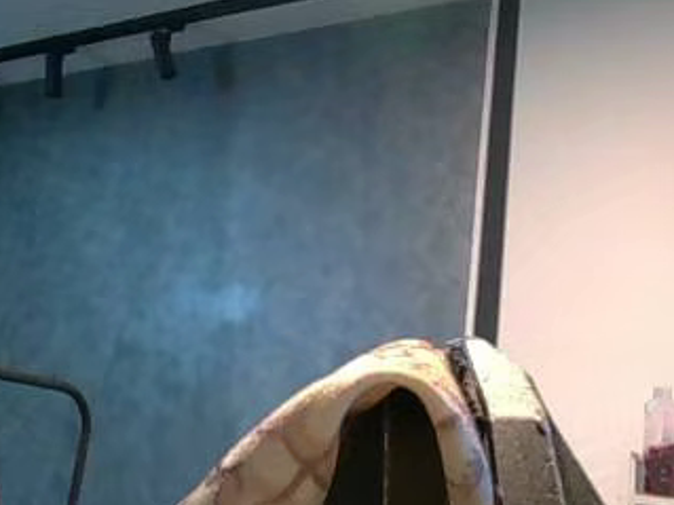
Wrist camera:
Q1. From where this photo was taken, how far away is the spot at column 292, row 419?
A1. About 88 millimeters from the camera.

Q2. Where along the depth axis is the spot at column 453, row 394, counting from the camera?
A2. It's roughly 84 millimeters from the lens.

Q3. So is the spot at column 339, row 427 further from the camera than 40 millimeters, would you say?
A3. Yes

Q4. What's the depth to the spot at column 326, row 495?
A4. 80 millimeters, roughly.

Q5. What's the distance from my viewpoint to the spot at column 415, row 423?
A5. The camera is 81 millimeters from the spot at column 415, row 423.

